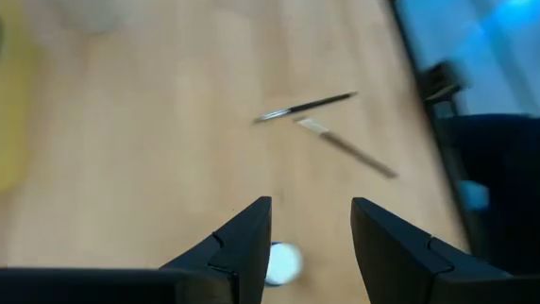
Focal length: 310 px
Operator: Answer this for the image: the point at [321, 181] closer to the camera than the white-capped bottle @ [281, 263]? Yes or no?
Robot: no
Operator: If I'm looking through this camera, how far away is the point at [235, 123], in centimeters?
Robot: Roughly 35.3 cm from the viewpoint.
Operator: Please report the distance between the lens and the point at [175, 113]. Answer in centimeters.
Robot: Close to 33.9 cm.
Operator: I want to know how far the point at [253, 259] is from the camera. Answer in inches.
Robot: About 2.9 in.
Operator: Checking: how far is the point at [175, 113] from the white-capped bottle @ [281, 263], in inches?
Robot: 8.2 in or so.
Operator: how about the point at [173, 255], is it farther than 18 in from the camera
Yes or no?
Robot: no
